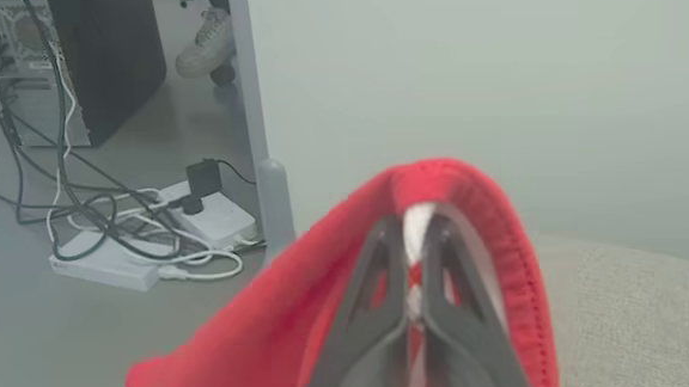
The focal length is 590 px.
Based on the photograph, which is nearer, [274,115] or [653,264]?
[653,264]

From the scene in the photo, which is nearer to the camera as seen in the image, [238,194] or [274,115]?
[274,115]

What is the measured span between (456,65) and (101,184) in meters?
0.975

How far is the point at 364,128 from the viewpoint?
760 mm

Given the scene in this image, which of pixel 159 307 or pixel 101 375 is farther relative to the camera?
pixel 159 307

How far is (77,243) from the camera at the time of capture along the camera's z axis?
3.672ft

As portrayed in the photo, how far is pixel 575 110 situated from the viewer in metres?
0.626

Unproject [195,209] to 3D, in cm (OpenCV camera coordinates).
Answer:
(-28.4, 3.1, 118.4)

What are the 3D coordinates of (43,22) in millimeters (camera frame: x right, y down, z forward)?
(-639, -369, 1340)

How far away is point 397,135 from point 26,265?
2.489 ft

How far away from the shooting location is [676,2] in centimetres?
53.0

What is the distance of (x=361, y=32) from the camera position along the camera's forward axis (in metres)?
0.694

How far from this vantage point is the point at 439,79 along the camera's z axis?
68.0 cm

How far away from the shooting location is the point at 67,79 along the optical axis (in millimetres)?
1403

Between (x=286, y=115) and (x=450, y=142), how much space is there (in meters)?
0.228

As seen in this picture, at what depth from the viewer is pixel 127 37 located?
1704 millimetres

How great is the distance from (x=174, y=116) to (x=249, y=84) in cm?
97.3
